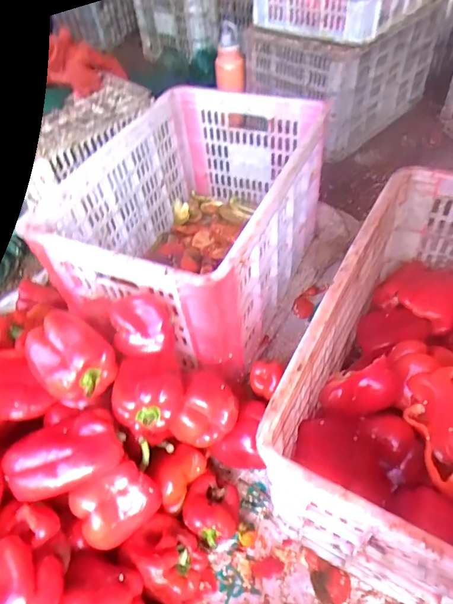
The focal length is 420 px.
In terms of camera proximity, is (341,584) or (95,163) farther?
(95,163)

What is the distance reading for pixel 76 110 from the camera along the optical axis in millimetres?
890

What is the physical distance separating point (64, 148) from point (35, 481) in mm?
618

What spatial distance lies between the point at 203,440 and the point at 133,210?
1.650 feet

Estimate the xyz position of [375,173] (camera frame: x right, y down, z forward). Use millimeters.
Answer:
(391, -338, 1119)

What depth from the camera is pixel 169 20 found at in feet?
4.824

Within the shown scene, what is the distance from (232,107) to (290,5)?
0.339 meters

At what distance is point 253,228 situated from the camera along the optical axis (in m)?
0.594

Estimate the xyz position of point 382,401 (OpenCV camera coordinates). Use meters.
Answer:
(0.203, 0.129, 0.551)

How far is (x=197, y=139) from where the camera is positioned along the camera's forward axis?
0.967 m

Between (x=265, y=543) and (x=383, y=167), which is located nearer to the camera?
(x=265, y=543)

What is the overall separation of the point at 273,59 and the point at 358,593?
3.643ft

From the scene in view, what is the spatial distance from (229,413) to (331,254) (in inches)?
18.31

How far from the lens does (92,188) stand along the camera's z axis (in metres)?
0.763

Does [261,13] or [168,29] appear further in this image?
[168,29]

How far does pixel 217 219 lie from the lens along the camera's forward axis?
103.3 cm

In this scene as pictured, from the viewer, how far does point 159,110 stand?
864mm

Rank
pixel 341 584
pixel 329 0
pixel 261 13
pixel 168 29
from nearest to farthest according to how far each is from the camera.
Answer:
1. pixel 341 584
2. pixel 329 0
3. pixel 261 13
4. pixel 168 29

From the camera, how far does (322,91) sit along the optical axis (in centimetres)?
105.3

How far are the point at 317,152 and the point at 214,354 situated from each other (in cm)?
43.8

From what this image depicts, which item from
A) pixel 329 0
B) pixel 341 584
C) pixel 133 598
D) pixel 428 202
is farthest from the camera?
pixel 329 0

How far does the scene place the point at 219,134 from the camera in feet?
3.073

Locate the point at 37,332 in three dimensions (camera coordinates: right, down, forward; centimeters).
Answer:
(-24.5, 4.0, 55.1)
